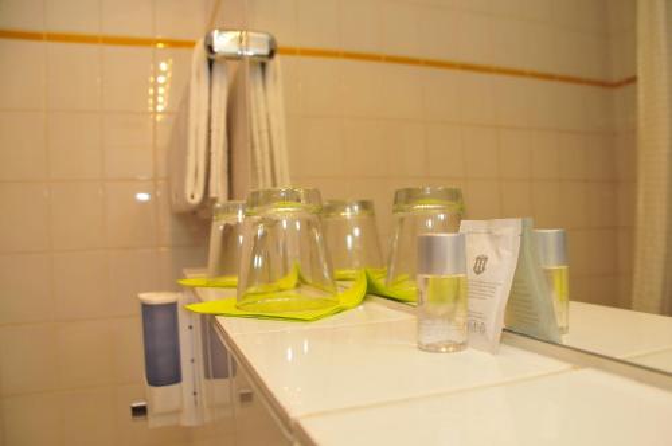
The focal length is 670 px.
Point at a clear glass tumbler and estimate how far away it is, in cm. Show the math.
Location: (284, 253)
Opposite edges: (282, 188), (286, 310)
Apparent span = sqrt((286 - 282)^2 + (310 - 188)^2) = 122 px
Real span: about 11.3 cm
Distance from the camera = focal length * real span / apparent span = 670 * 11.3 / 122 = 62.1 cm
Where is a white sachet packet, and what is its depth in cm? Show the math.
Location: (489, 277)
Opposite edges: (483, 349), (496, 219)
Apparent span = sqrt((496 - 483)^2 + (349 - 219)^2) = 131 px
Real span: about 8.9 cm
Distance from the camera = focal length * real span / apparent span = 670 * 8.9 / 131 = 45.5 cm
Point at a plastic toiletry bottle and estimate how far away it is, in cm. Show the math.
Location: (441, 292)
Opposite edges: (441, 234), (442, 351)
Apparent span = sqrt((442 - 441)^2 + (351 - 234)^2) = 117 px
Real span: about 7.8 cm
Distance from the camera = focal length * real span / apparent span = 670 * 7.8 / 117 = 44.7 cm
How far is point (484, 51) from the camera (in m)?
0.59
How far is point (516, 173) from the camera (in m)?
0.55
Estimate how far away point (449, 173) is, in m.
0.62
